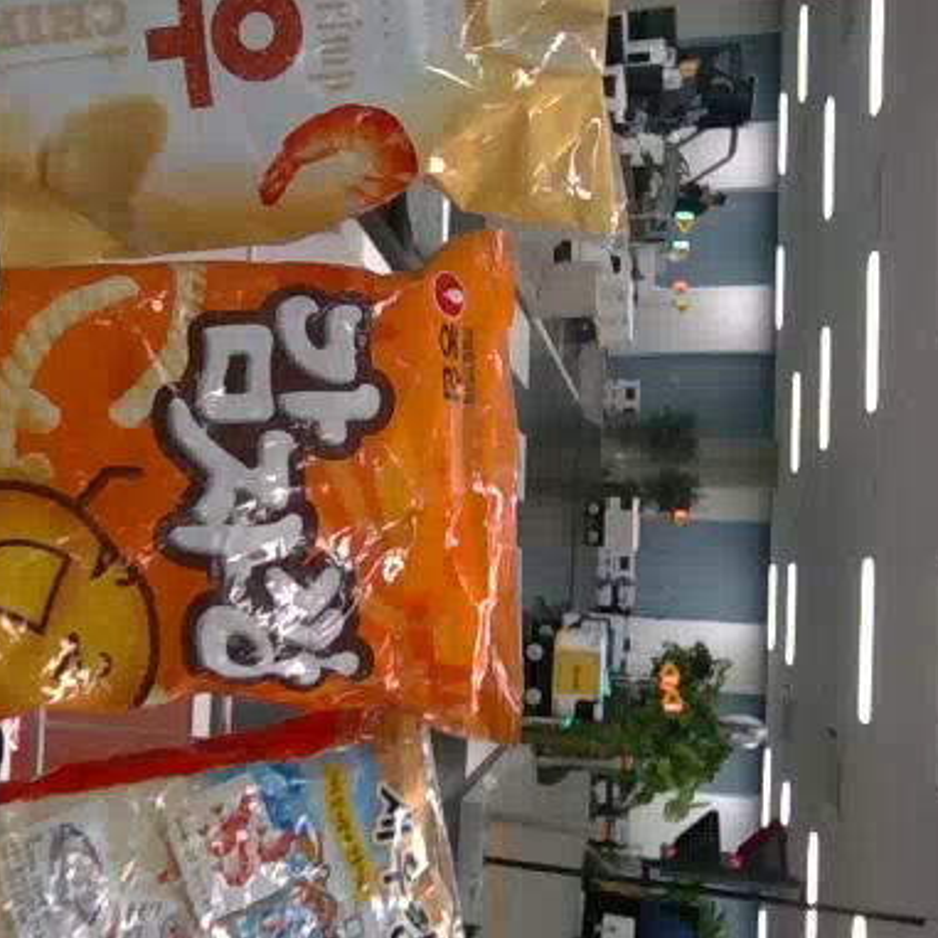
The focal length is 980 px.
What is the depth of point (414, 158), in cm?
30.4
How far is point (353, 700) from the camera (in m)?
0.307
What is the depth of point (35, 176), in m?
0.317
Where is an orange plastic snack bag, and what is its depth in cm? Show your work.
Location: (104, 488)
Edge pixels: (152, 699), (154, 263)
Size in pixels = sqrt((154 - 152)^2 + (699 - 263)^2) = 436 px
True size: about 13.1 cm
Depth = focal length * true size / size in pixels = 980 * 13.1 / 436 = 29.4 cm
